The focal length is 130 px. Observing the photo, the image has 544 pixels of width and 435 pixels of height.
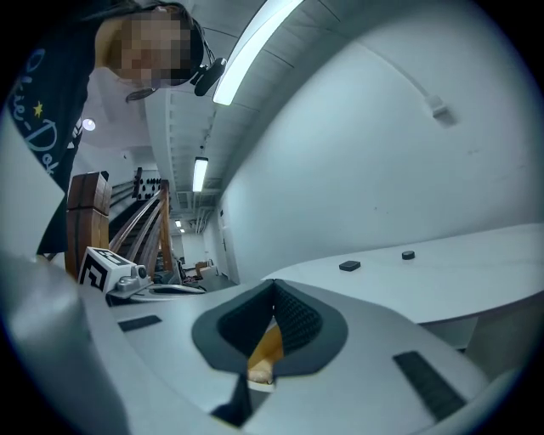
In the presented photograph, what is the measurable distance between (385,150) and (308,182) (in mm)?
570

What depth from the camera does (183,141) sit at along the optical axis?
1648 mm

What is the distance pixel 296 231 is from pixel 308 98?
47.26 inches

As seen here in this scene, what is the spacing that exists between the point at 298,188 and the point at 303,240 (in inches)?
17.48

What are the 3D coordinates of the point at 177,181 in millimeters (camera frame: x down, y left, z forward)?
(-857, 2375, 2641)

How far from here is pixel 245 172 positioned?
192.4 cm

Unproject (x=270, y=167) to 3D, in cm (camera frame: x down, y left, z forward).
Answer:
(-54.3, 4.6, 137.9)

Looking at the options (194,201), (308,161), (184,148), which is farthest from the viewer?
(194,201)

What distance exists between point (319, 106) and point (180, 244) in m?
5.72

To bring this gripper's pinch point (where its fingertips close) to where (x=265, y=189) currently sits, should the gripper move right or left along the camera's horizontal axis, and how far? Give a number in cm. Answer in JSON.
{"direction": "left", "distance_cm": 10.2}

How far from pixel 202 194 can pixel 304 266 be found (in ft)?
11.39

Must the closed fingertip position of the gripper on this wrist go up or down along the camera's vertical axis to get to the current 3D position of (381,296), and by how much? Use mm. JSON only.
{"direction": "down", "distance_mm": 144}

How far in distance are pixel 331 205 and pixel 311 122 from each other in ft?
2.26

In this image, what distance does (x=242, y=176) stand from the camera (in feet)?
6.60

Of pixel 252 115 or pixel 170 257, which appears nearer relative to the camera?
pixel 252 115

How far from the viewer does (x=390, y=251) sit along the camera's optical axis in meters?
0.48

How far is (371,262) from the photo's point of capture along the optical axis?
44.8 cm

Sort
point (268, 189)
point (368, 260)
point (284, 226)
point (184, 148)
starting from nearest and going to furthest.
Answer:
point (368, 260), point (284, 226), point (268, 189), point (184, 148)

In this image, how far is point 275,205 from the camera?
1.36 metres

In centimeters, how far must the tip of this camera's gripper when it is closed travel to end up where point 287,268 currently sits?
67.4

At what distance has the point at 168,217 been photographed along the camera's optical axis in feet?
6.89

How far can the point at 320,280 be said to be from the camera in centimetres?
44.2

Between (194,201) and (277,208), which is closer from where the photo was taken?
(277,208)

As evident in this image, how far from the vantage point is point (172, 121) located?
1.24 m

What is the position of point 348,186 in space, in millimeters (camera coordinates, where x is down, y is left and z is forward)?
(-187, -460, 727)

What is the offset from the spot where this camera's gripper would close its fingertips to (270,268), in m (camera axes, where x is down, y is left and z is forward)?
(0.595, 0.044, 1.418)
